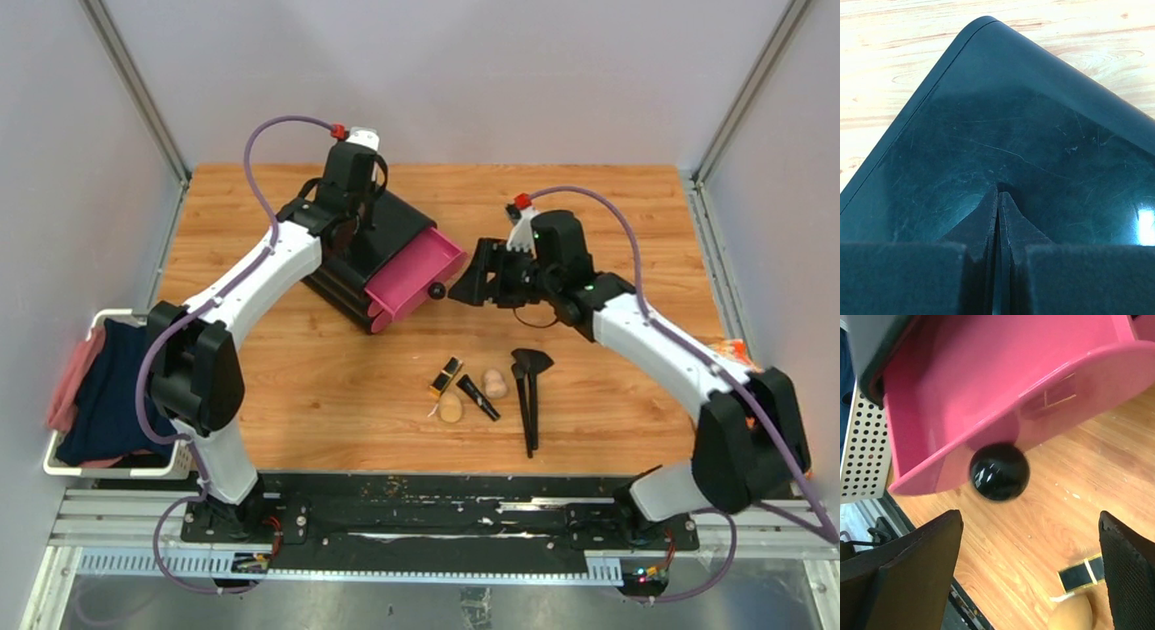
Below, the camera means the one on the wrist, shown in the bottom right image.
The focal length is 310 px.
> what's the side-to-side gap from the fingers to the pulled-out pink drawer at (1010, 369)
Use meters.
Left by 0.011 meters.
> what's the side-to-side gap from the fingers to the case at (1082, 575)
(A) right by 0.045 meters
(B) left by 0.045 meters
(A) right by 0.045 meters
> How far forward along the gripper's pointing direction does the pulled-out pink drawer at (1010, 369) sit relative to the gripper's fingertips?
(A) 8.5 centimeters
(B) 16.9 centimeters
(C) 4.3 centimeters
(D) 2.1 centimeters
(A) 8.5 centimeters
